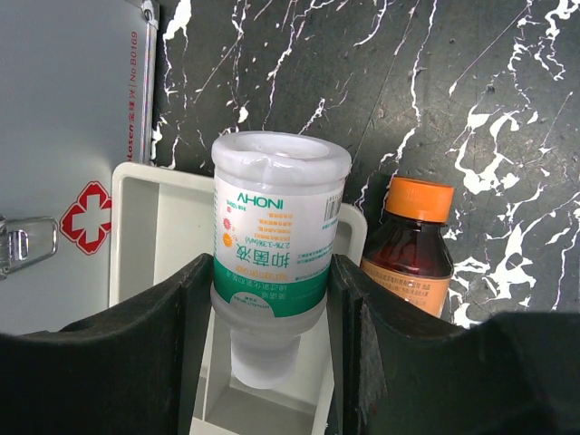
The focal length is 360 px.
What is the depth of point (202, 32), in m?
0.20
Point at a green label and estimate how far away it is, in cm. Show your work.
Location: (286, 298)
Edge pixels: (215, 285), (323, 293)
Size in the image = sqrt((323 - 215)^2 + (293 - 285)^2) = 108 px
Physical size: about 3.9 cm
Depth = focal length * physical size / size in the image = 360 * 3.9 / 108 = 13.0 cm
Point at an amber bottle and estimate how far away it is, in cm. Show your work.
Location: (405, 256)
Edge pixels: (375, 232), (449, 253)
Size in the image = sqrt((449 - 375)^2 + (253 - 232)^2) = 77 px
Physical size: about 3.4 cm
Depth = focal length * physical size / size in the image = 360 * 3.4 / 77 = 15.9 cm
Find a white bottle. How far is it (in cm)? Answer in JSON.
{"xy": [278, 180], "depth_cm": 10.1}
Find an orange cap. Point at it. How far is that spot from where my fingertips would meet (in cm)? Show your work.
Where the fingertips would meet: at (271, 261), depth: about 14.9 cm
Orange cap: at (415, 199), depth: about 15.6 cm
Ahead = object depth - fingertip depth = 15.6 - 14.9 = 0.7 cm
Right of the fingertips: about 6.3 cm
Down from the fingertips: about -2.6 cm
Total distance = sqrt(ahead^2 + right^2 + down^2) = sqrt(0.7^2 + 6.3^2 + (-2.6)^2) = 6.9 cm
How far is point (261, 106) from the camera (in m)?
0.20
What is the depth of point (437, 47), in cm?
17.2
